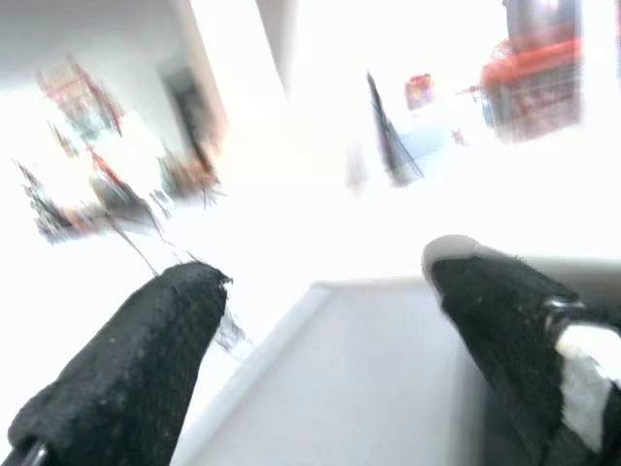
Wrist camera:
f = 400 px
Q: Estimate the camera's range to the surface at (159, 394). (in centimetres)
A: 6.7 cm.
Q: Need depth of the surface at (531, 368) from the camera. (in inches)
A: 2.6 in.
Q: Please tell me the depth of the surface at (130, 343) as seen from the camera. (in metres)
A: 0.063 m.
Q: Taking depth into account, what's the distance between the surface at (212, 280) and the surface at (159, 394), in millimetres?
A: 32 mm.
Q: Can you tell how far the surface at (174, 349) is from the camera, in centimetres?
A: 7.2 cm.
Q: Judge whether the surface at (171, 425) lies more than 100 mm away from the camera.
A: No.
